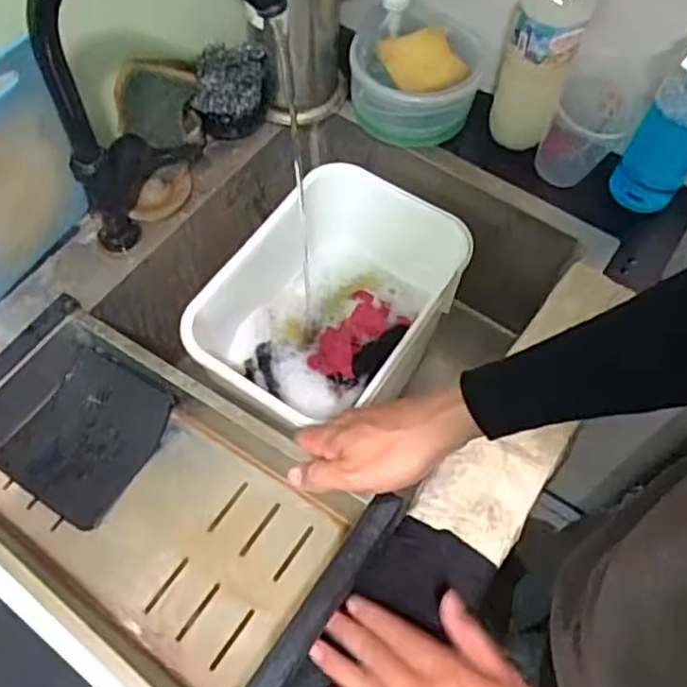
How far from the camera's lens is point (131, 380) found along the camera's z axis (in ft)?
2.002

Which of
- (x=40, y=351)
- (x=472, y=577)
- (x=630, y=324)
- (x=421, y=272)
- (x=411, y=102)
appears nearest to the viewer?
(x=630, y=324)

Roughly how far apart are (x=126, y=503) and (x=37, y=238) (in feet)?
0.833

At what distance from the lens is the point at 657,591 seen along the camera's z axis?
34.7 cm

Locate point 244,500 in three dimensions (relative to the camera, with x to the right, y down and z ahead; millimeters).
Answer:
(-81, 127, 554)

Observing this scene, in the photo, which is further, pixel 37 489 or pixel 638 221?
pixel 638 221

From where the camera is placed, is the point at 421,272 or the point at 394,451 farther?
the point at 421,272

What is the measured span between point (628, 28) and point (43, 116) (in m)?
0.553

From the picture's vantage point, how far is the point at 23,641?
0.506 meters

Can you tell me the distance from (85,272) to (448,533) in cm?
41.2

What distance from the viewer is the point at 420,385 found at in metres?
1.016

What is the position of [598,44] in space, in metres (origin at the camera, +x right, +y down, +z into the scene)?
(0.257, -0.301, 0.686)

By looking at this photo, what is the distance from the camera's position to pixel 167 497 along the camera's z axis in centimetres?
56.4

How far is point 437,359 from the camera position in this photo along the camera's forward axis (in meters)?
1.011

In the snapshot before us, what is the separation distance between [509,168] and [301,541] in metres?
0.448

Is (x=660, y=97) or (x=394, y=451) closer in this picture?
(x=394, y=451)

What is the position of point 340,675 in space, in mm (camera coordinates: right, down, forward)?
(-2, 230, 481)

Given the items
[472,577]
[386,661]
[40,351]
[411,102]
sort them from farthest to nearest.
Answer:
[411,102], [40,351], [472,577], [386,661]

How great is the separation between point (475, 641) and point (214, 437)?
0.262 metres

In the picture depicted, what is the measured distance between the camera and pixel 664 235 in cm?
71.1

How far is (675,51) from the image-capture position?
0.636 m

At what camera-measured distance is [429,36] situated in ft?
2.284

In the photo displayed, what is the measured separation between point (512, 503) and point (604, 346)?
19.9cm
